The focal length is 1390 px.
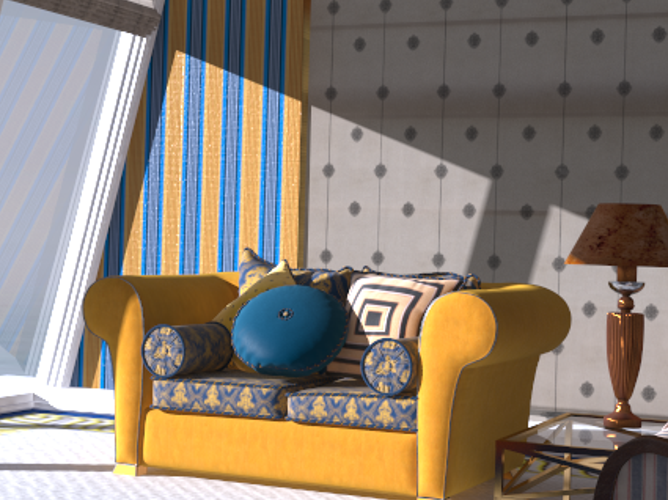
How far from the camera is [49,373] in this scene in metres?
8.30

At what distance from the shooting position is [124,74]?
8.10m

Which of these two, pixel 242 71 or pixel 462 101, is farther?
pixel 242 71

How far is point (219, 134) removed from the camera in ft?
26.1

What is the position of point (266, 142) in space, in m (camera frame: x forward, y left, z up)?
(7.85, 0.38, 0.61)

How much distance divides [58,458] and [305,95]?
105 inches

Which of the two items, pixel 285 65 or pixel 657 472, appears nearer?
pixel 657 472

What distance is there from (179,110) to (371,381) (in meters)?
3.27

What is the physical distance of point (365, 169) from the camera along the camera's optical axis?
763cm

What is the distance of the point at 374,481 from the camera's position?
5280 mm

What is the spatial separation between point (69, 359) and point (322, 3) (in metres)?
2.57

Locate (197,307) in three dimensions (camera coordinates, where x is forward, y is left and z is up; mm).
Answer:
(6099, 598, -250)

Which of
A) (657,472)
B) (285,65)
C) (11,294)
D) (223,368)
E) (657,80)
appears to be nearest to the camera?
(657,472)

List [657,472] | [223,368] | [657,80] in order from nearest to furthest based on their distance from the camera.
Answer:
1. [657,472]
2. [223,368]
3. [657,80]

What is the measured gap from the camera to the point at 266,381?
18.2ft

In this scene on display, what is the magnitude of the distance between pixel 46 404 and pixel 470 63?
3.05 m

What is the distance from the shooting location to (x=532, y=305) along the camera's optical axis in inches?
217

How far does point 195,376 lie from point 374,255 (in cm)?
214

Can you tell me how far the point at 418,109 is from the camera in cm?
751

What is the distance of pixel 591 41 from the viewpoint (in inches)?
281

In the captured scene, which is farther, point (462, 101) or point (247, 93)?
point (247, 93)

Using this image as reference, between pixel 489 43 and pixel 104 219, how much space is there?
250 cm

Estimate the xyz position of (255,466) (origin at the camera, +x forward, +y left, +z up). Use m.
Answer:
(5.50, 0.31, -0.85)
